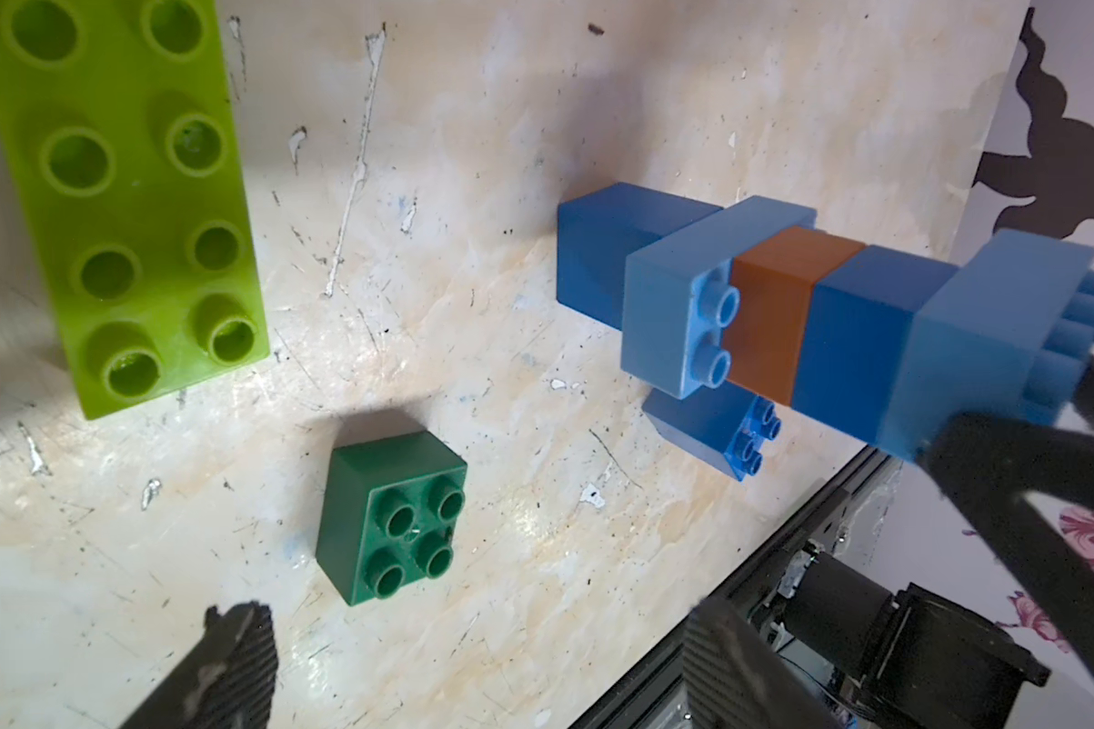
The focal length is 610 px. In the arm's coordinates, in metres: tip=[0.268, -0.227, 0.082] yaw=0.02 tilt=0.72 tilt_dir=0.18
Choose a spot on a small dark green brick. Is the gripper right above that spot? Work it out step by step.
Small dark green brick: at (394, 518)
Going straight down, the gripper lands at: (279, 435)
Gap right in the picture ≈ 0.019 m
Gap up in the picture ≈ -0.021 m
Picture right, in the arm's axes = (cos(yaw), sin(yaw)) = (cos(0.02), sin(0.02)) = (1.000, 0.020)
Picture up, in the arm's axes = (-sin(yaw), cos(yaw)) = (-0.020, 1.000)
Move = gap right · picture right + gap up · picture up = 0.019 · (1.000, 0.020) + (-0.021) · (-0.020, 1.000) = (0.019, -0.021) m
New position = tip + move = (0.268, -0.227) + (0.019, -0.021) = (0.287, -0.248) m
Length of the move = √(0.019² + (-0.021)²) = 0.028 m
Lined up (within 0.02 m)? 0.028 ≥ 0.02, so no
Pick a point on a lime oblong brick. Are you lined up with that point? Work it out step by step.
Lime oblong brick: at (119, 177)
Going straight down, the gripper lands at: (279, 435)
Gap right in the picture ≈ -0.027 m
Gap up in the picture ≈ 0.065 m
Picture right, in the arm's axes = (cos(yaw), sin(yaw)) = (cos(0.02), sin(0.02)) = (1.000, 0.020)
Picture up, in the arm's axes = (-sin(yaw), cos(yaw)) = (-0.020, 1.000)
Move = gap right · picture right + gap up · picture up = -0.027 · (1.000, 0.020) + 0.065 · (-0.020, 1.000) = (-0.028, 0.064) m
New position = tip + move = (0.268, -0.227) + (-0.028, 0.064) = (0.240, -0.163) m
Length of the move = √((-0.028)² + 0.064²) = 0.070 m
Lined up (within 0.02 m)? 0.070 ≥ 0.02, so no
